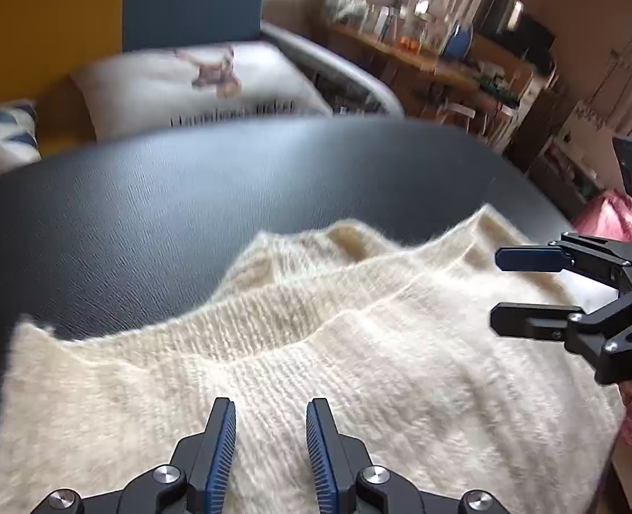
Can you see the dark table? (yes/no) yes
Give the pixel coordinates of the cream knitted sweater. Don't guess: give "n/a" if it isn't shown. 306,373
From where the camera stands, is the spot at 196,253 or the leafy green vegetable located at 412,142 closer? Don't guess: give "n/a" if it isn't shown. n/a
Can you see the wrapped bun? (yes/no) no
